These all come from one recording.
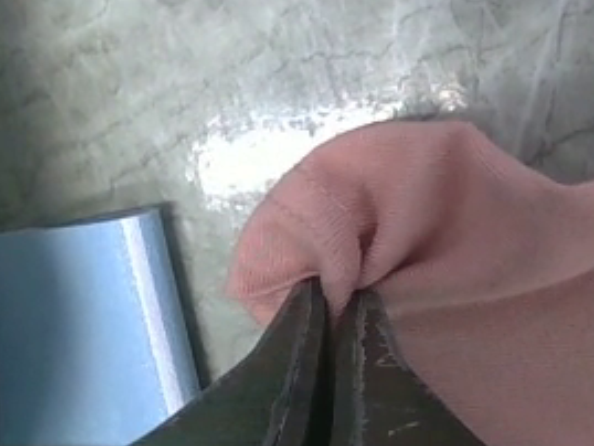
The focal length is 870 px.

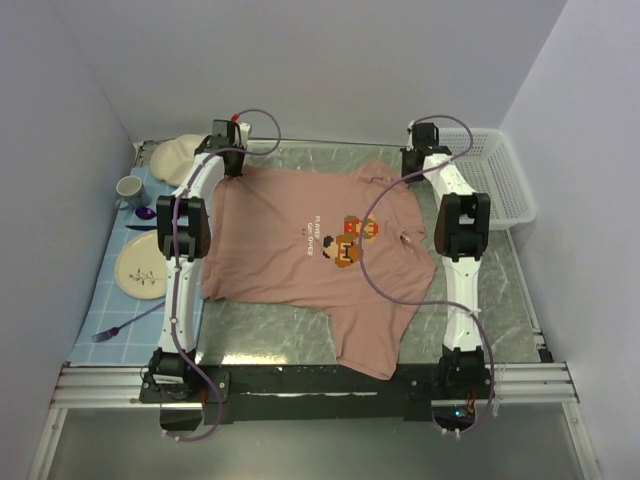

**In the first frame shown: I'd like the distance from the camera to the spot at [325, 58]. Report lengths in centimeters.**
Approx. 15.0 cm

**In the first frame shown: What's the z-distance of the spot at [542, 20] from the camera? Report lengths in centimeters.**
Approx. 14.0 cm

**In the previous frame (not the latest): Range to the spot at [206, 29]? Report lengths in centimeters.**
Approx. 15.5 cm

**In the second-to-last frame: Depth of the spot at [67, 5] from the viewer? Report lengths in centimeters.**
Approx. 16.0 cm

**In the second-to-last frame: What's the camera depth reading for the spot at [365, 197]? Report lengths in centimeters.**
Approx. 14.5 cm

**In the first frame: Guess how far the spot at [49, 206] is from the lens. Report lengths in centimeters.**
Approx. 16.8 cm

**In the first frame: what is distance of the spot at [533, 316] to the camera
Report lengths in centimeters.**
Approx. 14.6 cm

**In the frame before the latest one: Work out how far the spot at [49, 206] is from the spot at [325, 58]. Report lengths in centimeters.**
Approx. 6.0 cm

